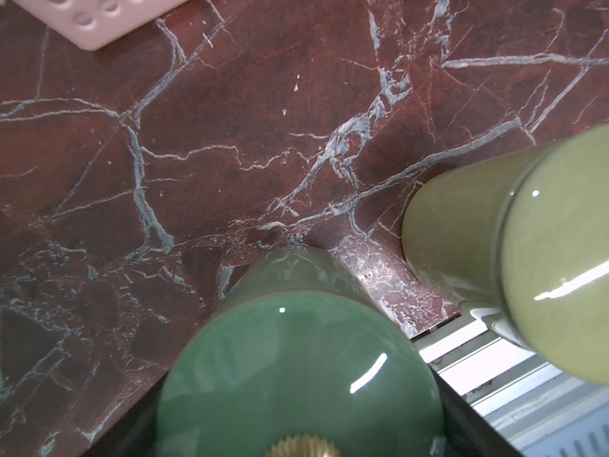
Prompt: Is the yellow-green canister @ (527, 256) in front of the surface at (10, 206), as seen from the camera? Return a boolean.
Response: True

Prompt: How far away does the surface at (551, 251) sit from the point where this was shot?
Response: 81 millimeters.

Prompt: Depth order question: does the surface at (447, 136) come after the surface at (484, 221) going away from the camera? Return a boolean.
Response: True

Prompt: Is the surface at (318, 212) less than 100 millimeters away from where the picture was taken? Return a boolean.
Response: False

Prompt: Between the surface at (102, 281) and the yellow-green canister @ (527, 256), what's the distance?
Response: 216 millimeters.

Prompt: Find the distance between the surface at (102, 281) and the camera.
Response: 161 millimeters.

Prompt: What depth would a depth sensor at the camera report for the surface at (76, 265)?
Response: 159 millimeters.

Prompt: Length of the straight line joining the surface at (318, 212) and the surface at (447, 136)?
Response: 94 millimeters.

